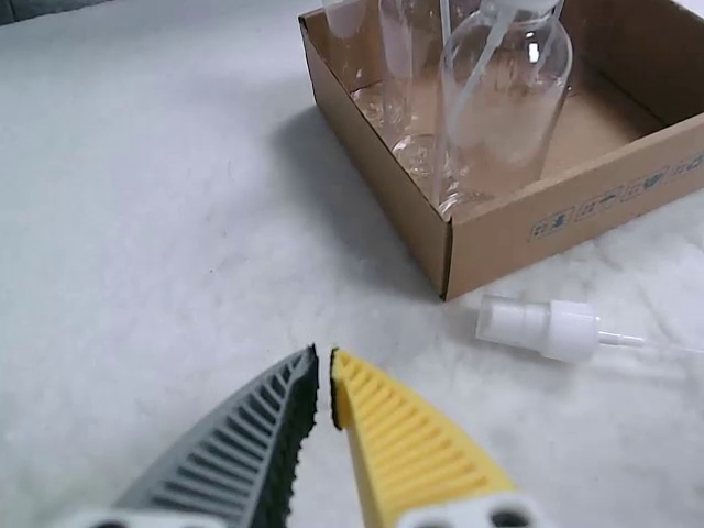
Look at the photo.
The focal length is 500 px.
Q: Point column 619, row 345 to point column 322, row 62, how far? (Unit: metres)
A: about 0.182m
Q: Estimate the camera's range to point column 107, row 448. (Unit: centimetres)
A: about 18.7cm
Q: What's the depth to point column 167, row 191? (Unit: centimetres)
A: about 26.1cm
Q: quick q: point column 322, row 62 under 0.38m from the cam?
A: yes
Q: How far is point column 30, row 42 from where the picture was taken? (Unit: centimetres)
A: about 35.9cm
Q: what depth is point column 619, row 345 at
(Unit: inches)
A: about 7.6in
